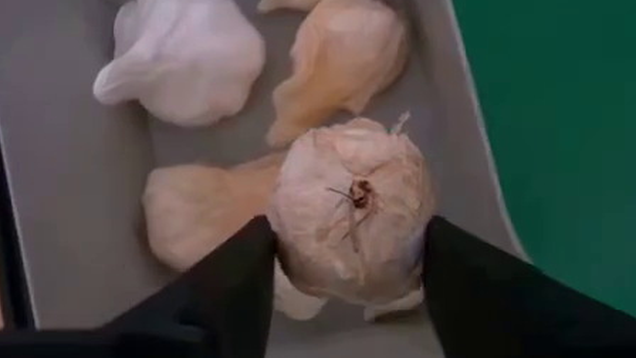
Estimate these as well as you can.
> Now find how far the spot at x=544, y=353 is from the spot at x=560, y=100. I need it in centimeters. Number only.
15.6
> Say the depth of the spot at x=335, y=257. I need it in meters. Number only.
0.096
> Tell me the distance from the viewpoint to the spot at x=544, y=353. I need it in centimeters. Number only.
6.0
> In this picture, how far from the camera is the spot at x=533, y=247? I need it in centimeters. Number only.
19.1
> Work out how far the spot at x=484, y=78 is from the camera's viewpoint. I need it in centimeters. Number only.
19.4
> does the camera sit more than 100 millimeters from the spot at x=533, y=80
yes
